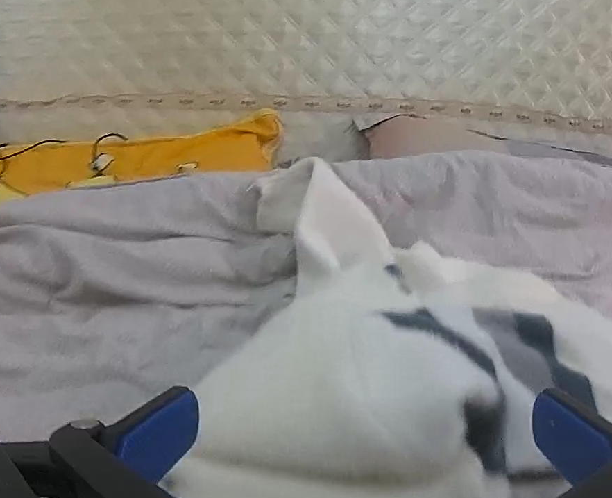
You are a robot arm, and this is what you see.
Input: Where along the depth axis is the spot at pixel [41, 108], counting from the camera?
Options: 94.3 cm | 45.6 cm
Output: 94.3 cm
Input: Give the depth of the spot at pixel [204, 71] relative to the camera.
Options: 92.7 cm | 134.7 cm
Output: 92.7 cm
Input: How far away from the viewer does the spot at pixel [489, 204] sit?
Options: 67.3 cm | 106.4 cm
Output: 67.3 cm
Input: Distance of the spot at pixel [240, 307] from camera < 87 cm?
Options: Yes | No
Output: Yes
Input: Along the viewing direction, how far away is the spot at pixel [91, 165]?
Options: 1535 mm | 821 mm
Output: 821 mm
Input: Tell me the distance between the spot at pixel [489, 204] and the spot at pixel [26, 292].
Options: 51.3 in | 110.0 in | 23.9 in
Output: 23.9 in
